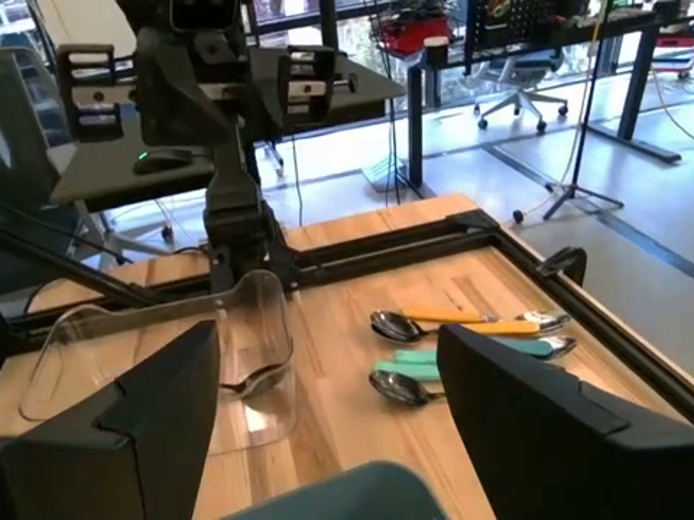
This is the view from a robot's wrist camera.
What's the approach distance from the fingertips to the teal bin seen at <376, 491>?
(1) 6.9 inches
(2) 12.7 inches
(1) 6.9 inches
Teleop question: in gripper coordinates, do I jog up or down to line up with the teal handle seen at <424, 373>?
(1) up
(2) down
(2) down
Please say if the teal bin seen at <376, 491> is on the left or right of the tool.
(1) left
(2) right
(2) right
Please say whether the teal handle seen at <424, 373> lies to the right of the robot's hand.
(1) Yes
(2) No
(1) Yes
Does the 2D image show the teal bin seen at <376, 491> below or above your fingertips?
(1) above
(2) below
(2) below
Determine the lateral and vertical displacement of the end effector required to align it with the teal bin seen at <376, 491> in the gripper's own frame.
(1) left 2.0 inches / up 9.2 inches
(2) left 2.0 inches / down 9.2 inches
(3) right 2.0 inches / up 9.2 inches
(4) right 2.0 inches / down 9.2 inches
(4) right 2.0 inches / down 9.2 inches
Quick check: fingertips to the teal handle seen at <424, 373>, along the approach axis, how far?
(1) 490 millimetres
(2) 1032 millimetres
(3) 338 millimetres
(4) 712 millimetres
(3) 338 millimetres
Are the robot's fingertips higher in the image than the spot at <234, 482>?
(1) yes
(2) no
(1) yes
